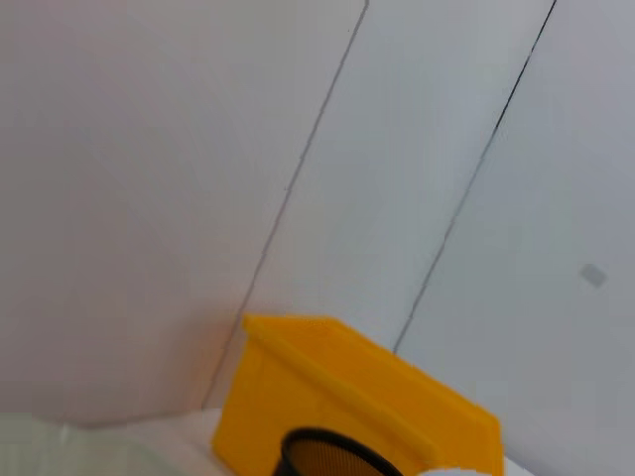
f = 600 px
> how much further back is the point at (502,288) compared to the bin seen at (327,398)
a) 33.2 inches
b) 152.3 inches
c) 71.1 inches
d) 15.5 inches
d)
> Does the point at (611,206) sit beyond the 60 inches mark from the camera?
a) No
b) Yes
a)
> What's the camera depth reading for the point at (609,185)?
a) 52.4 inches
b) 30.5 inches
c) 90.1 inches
b)
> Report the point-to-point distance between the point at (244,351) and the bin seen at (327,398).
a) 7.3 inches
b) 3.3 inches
b)
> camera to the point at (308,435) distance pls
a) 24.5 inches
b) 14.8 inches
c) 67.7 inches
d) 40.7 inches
b)
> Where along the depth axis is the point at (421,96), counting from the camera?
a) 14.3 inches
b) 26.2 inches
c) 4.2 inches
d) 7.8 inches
b)
